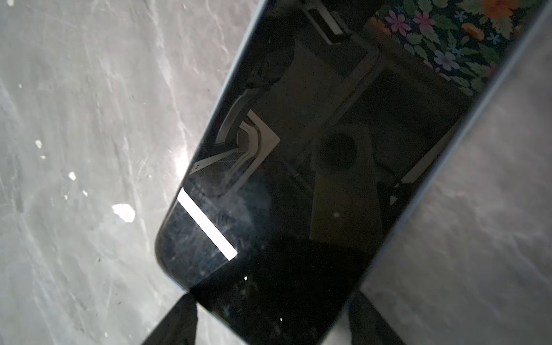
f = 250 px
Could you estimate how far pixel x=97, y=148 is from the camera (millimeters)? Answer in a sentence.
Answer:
Seen from the camera, pixel x=97, y=148 lies at a depth of 121 millimeters.
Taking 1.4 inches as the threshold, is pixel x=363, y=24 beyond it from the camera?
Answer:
yep
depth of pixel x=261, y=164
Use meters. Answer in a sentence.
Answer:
From the viewpoint of this photo, pixel x=261, y=164 is 0.085 meters away.
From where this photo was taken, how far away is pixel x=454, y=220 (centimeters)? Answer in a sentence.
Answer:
The camera is separated from pixel x=454, y=220 by 8.8 centimeters.
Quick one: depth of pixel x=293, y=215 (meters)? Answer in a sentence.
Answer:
From where the picture was taken, pixel x=293, y=215 is about 0.084 meters away.
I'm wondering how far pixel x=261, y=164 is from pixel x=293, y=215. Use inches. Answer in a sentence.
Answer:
Going straight from pixel x=293, y=215 to pixel x=261, y=164 covers 0.8 inches.
